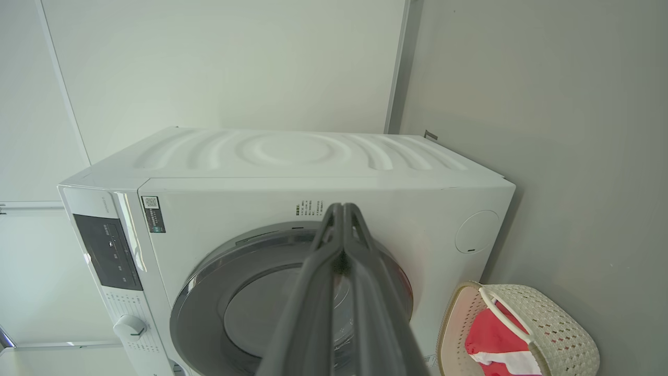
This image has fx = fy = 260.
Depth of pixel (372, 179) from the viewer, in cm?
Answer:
39.9 cm
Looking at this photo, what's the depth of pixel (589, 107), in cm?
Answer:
37.5 cm
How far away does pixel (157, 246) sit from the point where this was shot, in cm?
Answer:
36.8 cm
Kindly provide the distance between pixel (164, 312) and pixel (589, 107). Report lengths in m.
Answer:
0.756 m
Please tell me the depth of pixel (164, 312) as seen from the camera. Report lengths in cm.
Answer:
42.4 cm
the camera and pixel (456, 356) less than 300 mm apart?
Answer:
No
